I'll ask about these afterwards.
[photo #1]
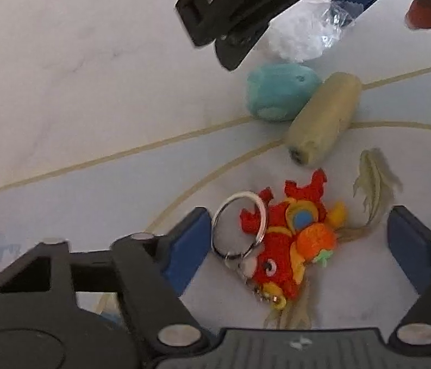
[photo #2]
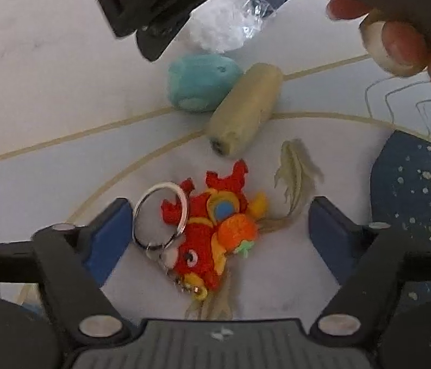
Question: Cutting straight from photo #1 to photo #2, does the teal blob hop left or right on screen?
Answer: left

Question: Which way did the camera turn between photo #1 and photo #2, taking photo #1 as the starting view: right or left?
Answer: right

